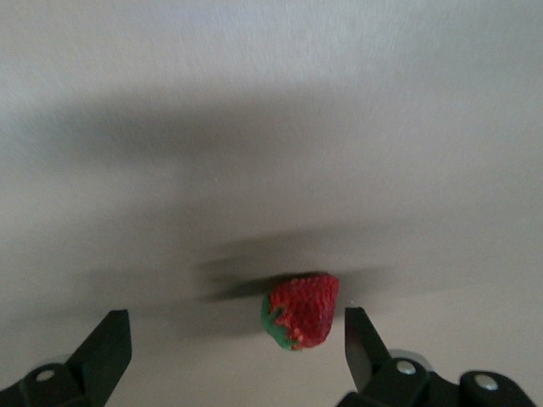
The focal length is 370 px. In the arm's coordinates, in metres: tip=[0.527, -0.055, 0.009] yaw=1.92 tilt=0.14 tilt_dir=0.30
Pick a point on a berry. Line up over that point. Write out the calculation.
Berry: pixel (302, 312)
Going straight down, the gripper lands at: (239, 296)
Gap right in the picture ≈ 0.028 m
Gap up in the picture ≈ 0.006 m (measured in the arm's xy plane; from this camera angle, the point appears below the landing spot)
Picture right, in the arm's axes = (cos(yaw), sin(yaw)) = (cos(1.92), sin(1.92)) = (-0.342, 0.940)
Picture up, in the arm's axes = (-sin(yaw), cos(yaw)) = (-0.940, -0.342)
Move = gap right · picture right + gap up · picture up = 0.028 · (-0.342, 0.940) + 0.006 · (-0.940, -0.342) = (-0.015, 0.024) m
Target = tip + move = (0.527, -0.055) + (-0.015, 0.024) = (0.512, -0.031) m
Distance to move = √((-0.015)² + 0.024²) = 0.028 m
Lined up before moving (within 0.02 m)? 0.028 ≥ 0.02, so no
